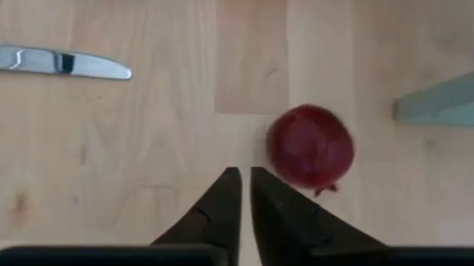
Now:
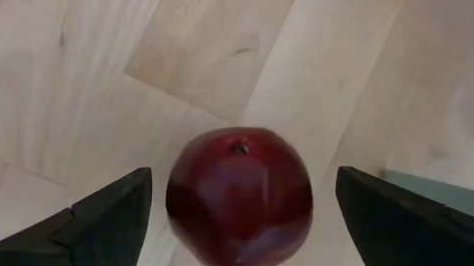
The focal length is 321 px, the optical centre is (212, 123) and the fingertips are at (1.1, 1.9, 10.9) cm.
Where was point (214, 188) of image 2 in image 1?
[290, 145]
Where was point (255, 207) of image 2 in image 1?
[314, 145]
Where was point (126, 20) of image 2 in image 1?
[204, 86]
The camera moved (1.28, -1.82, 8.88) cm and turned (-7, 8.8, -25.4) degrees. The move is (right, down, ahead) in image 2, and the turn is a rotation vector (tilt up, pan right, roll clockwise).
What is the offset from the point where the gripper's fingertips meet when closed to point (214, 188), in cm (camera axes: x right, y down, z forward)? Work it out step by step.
In image 1: (290, 145)
Lens distortion: small
Without the rotation = (290, 145) rotated by (7, -8.8, 25.4) degrees = (233, 127)
Disparity in y = 127 - 188 = -61 px
Pixels from centre = 127 - 123 = 4 px
Depth = (focal length * move down - pixels from centre * move ahead) / disparity = (321 * (-1.82) - 4 * 8.88) / (-61) = (-584.22 - 35.52) / (-61) = -619.74 / (-61) = 10.2 cm
Right of the camera = (x - centre x) * depth / focal length = (214 - 212) * 10.2 / 321 = 0.1 cm
Down from the camera = (y - centre y) * depth / focal length = (188 - 123) * 10.2 / 321 = 2.1 cm
Offset = (right, down, depth) - fingertips = (0.1, 2.1, 10.2) - (1.1, 1.9, 10.9) = (-1.0, 0.2, -0.7) cm
Would the fingertips close on that exact spot? yes
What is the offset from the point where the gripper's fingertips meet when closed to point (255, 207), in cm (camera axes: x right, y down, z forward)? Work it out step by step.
In image 1: (314, 145)
Lens distortion: small
Without the rotation = (314, 145) rotated by (7, -8.8, 25.4) degrees = (253, 136)
Disparity in y = 136 - 207 = -71 px
Pixels from centre = 136 - 123 = 13 px
Depth = (focal length * move down - pixels from centre * move ahead) / disparity = (321 * (-1.82) - 13 * 8.88) / (-71) = (-584.22 - 115.44) / (-71) = -699.66 / (-71) = 9.9 cm
Right of the camera = (x - centre x) * depth / focal length = (255 - 212) * 9.9 / 321 = 1.3 cm
Down from the camera = (y - centre y) * depth / focal length = (207 - 123) * 9.9 / 321 = 2.6 cm
Offset = (right, down, depth) - fingertips = (1.3, 2.6, 9.9) - (1.1, 1.9, 10.9) = (0.2, 0.7, -1.0) cm
Would the fingertips close on that exact spot? yes
